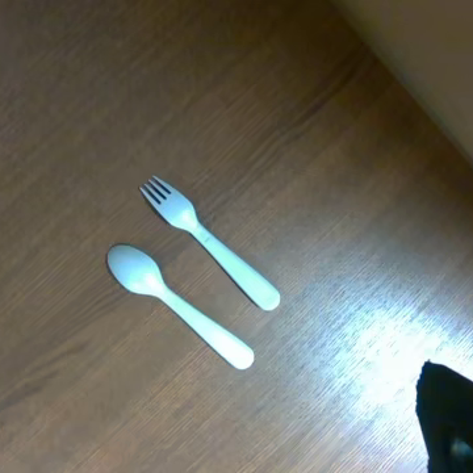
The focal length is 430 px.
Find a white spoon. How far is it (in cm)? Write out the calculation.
Position in the image: (135, 271)
Edges: (111, 248), (243, 368)
Size in the image = sqrt((243 - 111)**2 + (368 - 248)**2) = 178 px
True size ~ 15.9 cm
Distance = focal length * true size / size in the image = 430 * 15.9 / 178 = 38.4 cm
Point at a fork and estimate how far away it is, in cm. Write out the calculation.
Position in the image: (171, 204)
Edges: (147, 180), (274, 307)
Size in the image = sqrt((274 - 147)**2 + (307 - 180)**2) = 180 px
True size ~ 15.9 cm
Distance = focal length * true size / size in the image = 430 * 15.9 / 180 = 38.0 cm
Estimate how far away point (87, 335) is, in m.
0.372
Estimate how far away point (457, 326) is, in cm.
40.8
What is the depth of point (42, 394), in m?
0.368
